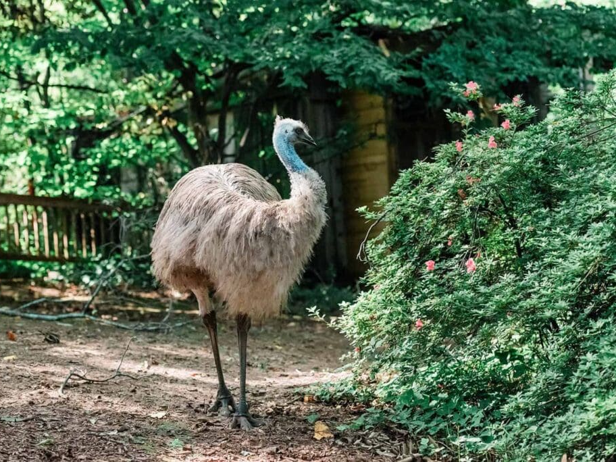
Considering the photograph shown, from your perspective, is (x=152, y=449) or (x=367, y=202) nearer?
(x=152, y=449)

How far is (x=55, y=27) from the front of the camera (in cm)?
873

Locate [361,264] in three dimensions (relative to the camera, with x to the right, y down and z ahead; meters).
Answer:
(0.72, 0.45, 10.70)

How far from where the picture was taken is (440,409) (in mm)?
4648

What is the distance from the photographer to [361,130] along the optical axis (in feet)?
35.1

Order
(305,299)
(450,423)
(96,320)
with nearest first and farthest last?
(450,423)
(96,320)
(305,299)

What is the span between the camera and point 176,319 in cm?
874

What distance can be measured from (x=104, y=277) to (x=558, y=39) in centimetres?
580

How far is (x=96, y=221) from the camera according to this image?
36.1 ft

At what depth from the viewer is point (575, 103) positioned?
4852 mm

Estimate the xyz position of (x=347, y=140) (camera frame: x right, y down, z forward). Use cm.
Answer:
(52, -118, 1036)

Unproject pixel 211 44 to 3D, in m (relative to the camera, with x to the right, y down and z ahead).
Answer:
(-1.01, -1.94, 8.21)

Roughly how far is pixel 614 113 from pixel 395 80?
3.94m

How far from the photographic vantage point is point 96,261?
34.3ft

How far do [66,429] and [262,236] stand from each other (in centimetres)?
156

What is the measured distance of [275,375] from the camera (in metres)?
6.56

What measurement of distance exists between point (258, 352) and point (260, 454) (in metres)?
3.18

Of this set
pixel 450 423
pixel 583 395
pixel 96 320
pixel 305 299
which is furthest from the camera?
pixel 305 299

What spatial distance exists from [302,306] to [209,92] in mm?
2914

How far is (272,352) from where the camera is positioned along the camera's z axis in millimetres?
7581

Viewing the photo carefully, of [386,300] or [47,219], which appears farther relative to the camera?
[47,219]

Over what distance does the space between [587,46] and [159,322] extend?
5793mm

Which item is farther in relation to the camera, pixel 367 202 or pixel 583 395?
pixel 367 202
